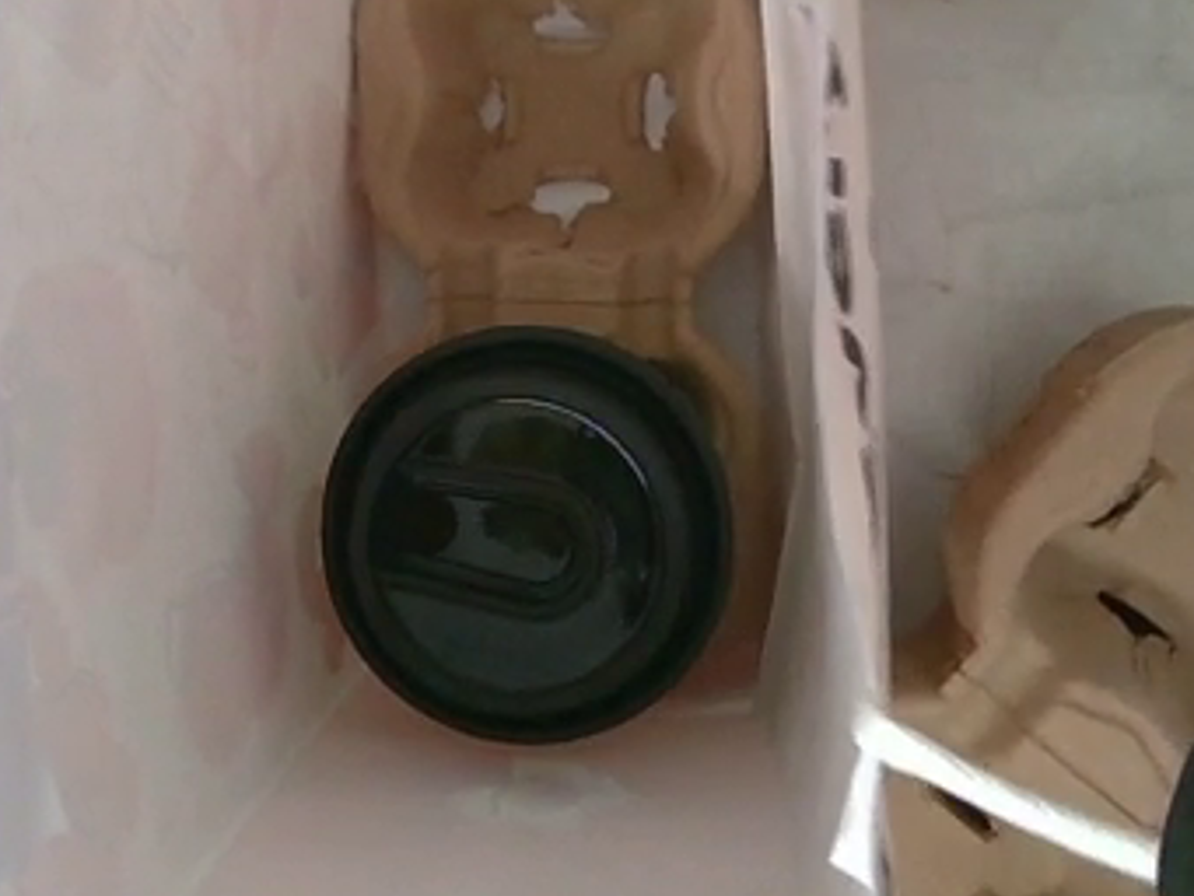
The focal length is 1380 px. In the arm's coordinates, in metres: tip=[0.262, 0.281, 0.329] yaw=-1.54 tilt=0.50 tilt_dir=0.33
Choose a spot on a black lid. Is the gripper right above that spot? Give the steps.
Black lid: at (523, 491)
Where the gripper would land: (627, 485)
Offset right in the image ≈ -0.021 m
Offset up in the image ≈ -0.001 m
Image right, in the arm's axes = (cos(yaw), sin(yaw)) = (cos(-1.54), sin(-1.54)) = (0.031, -1.000)
Image up, in the arm's axes = (-sin(yaw), cos(yaw)) = (1.000, 0.031)
Move = offset right × image right + offset up × image up = -0.021 × (0.031, -1.000) + (-0.001) × (1.000, 0.031) = (-0.002, 0.021) m
New position = tip + move = (0.262, 0.281) + (-0.002, 0.021) = (0.260, 0.302) m
Length of the move = √((-0.002)² + 0.021²) = 0.021 m
Lined up (within 0.02 m)? 0.021 ≥ 0.02, so no
